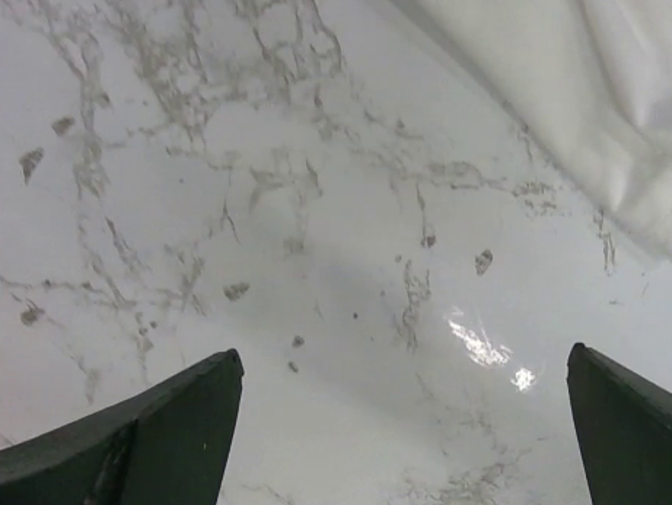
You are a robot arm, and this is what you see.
In the pointing direction, the distance still to close between the jaws and the white cloth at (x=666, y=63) is 5.1 inches.
Laterally, the white cloth lies away from the gripper tips by 4.1 inches right.
